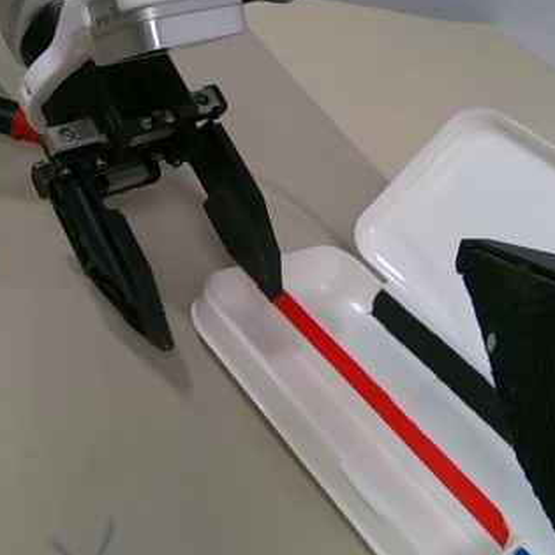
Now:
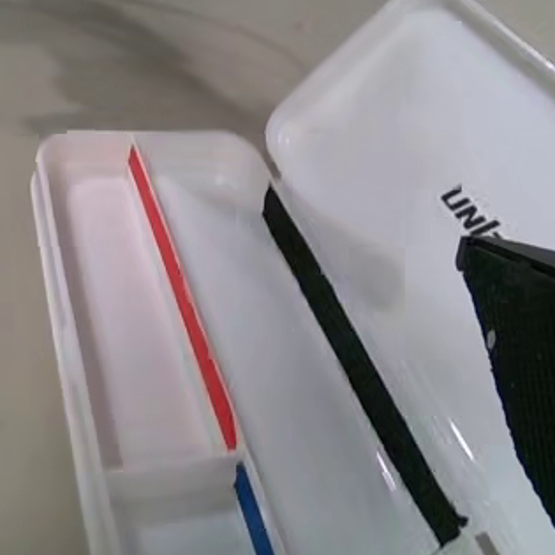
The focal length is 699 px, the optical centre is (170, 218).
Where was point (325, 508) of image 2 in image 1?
out of view
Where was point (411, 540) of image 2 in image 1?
out of view
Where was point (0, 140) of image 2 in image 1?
out of view
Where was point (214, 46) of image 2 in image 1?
hidden
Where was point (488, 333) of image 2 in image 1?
on the gripper
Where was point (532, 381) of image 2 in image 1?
on the gripper
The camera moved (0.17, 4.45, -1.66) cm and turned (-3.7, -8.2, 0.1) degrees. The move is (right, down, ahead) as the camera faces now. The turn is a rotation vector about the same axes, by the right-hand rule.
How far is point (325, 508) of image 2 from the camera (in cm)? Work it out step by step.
Same point in image 1: out of view, so can't triangulate
Depth ≈ 18.8 cm
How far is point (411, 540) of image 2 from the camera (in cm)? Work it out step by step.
Same point in image 1: out of view, so can't triangulate
Depth ≈ 18.4 cm
